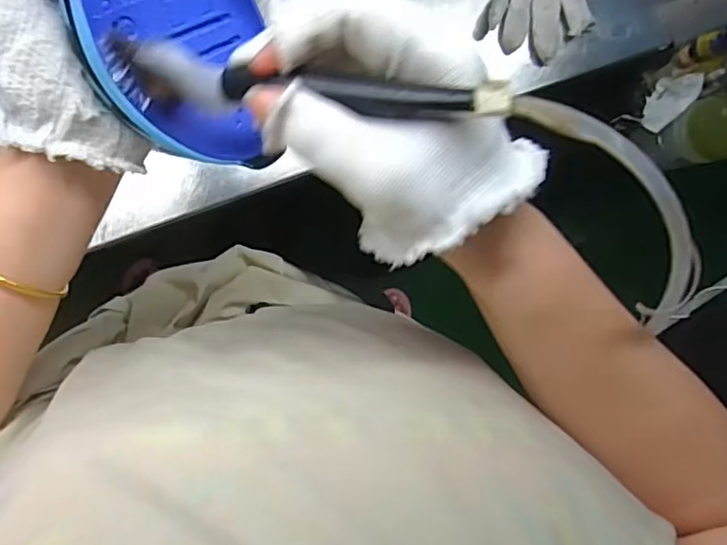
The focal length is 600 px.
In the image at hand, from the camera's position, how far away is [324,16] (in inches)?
8.10

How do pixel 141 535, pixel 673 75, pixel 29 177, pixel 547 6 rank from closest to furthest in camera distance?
1. pixel 141 535
2. pixel 29 177
3. pixel 547 6
4. pixel 673 75

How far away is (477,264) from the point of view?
0.252m

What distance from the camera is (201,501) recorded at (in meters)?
0.185

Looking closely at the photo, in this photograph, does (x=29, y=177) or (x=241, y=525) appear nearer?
(x=241, y=525)

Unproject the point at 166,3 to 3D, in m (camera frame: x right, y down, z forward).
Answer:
(-0.088, -0.121, 0.253)

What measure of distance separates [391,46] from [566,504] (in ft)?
0.547

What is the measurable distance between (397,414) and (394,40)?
13.8cm

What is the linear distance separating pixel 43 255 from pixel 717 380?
1568 mm

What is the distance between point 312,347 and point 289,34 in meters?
0.141

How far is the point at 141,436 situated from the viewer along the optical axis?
206 millimetres

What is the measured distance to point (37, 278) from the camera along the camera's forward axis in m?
0.271

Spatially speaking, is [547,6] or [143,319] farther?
[547,6]

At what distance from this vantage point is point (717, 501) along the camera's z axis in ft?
0.924

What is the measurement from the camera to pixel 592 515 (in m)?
0.208

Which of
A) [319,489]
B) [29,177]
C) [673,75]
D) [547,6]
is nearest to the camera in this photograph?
[319,489]

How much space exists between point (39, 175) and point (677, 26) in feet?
2.272

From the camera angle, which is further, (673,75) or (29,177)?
(673,75)

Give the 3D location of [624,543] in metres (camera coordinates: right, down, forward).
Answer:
(0.081, 0.085, 0.201)

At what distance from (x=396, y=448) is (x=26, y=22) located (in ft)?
0.710

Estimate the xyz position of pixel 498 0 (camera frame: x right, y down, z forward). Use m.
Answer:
(0.139, -0.283, 0.615)

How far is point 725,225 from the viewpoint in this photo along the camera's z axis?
1130mm

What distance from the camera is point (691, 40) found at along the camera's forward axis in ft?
2.194
